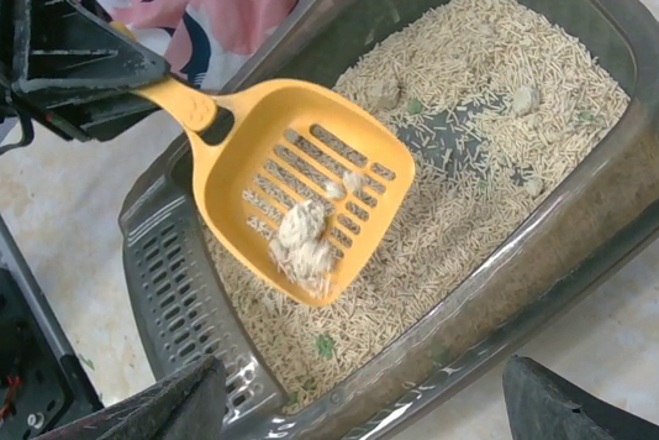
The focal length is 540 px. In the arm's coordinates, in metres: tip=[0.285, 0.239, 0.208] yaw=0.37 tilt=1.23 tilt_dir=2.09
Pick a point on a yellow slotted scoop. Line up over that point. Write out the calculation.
Yellow slotted scoop: at (288, 137)
Where the gripper would land: (497, 425)
Gap right in the image ≈ -0.092 m
Gap up in the image ≈ 0.157 m
Image right, in the arm's axes = (cos(yaw), sin(yaw)) = (cos(0.37), sin(0.37)) = (0.932, 0.362)
Image up, in the arm's axes = (-sin(yaw), cos(yaw)) = (-0.362, 0.932)
Move = gap right · image right + gap up · image up = -0.092 · (0.932, 0.362) + 0.157 · (-0.362, 0.932) = (-0.143, 0.113) m
Goal = tip + move = (0.285, 0.239) + (-0.143, 0.113) = (0.142, 0.352) m
Distance to move = √((-0.143)² + 0.113²) = 0.182 m
Lined up before moving (within 0.02 m)? 0.182 ≥ 0.02, so no
